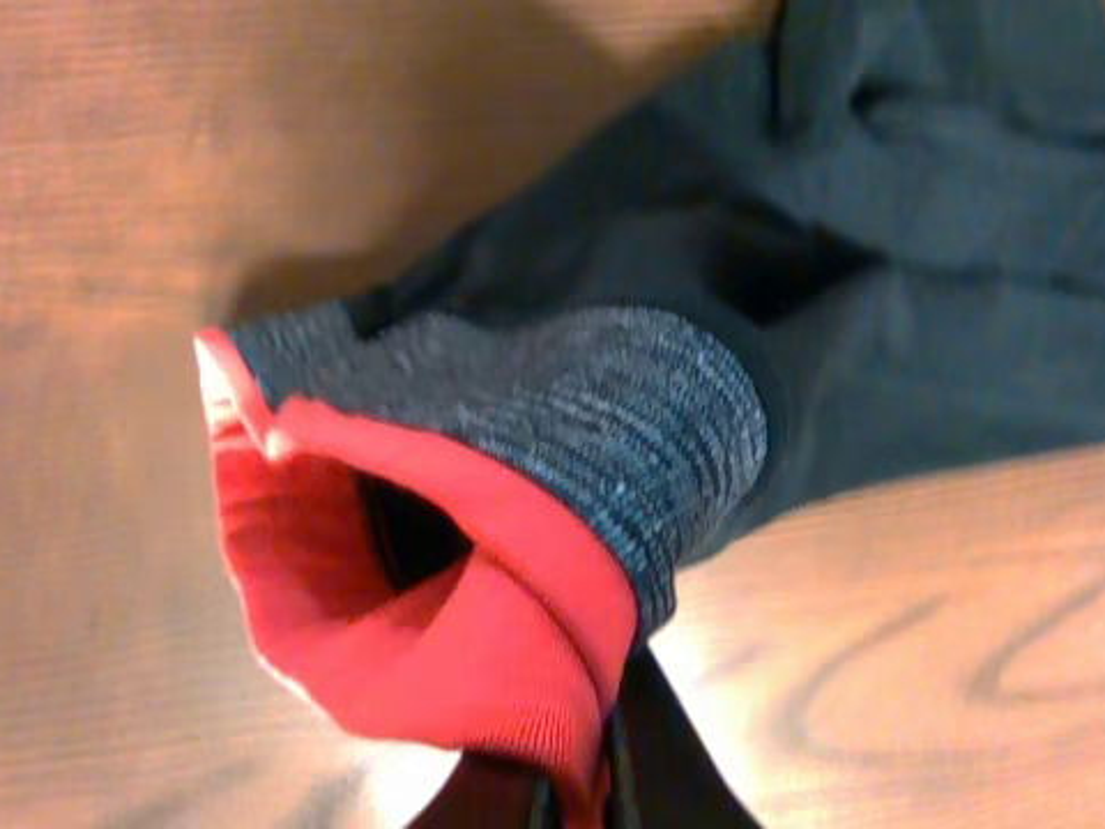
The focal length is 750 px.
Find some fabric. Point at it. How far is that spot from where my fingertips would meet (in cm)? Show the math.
Where the fingertips would meet: pixel (566, 680), depth ~ 9.5 cm
Fabric: pixel (862, 275), depth ~ 31.7 cm
Ahead = object depth - fingertip depth = 31.7 - 9.5 = 22.2 cm
Right of the fingertips ~ 12.3 cm
Down from the fingertips ~ -9.3 cm
Total distance = sqrt(ahead**2 + right**2 + down**2) = sqrt(22.2**2 + 12.3**2 + (-9.3)**2) = 27.0 cm
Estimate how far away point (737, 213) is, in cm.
31.1
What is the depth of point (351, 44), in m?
0.29
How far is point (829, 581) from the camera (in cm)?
33.3
